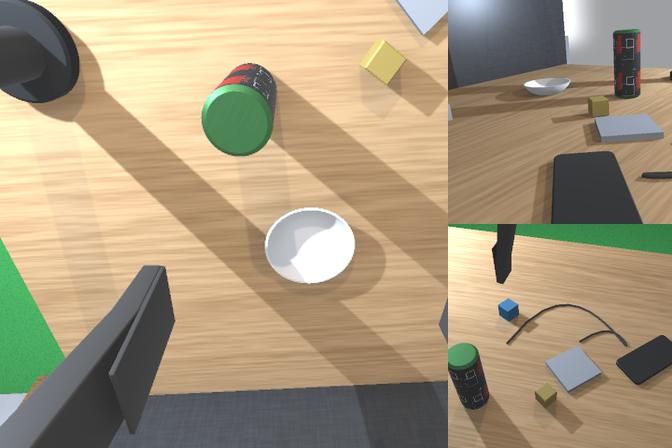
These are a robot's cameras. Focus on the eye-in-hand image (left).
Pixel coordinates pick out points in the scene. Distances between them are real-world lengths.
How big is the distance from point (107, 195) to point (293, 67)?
265mm

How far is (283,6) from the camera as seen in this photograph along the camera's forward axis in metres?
0.348

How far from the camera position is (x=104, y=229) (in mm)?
506

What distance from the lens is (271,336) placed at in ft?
1.845

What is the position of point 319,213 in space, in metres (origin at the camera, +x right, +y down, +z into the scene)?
(0.120, -0.013, 0.434)

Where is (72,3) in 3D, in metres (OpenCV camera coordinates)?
(-0.133, -0.204, 0.383)

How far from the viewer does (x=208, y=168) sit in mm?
442

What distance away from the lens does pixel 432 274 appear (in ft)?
1.523

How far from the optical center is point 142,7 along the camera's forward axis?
0.372m

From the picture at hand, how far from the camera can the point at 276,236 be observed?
460mm

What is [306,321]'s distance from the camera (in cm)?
53.8

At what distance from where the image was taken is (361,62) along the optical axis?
1.159 ft

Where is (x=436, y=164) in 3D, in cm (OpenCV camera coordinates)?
(24.9, -7.0, 39.1)
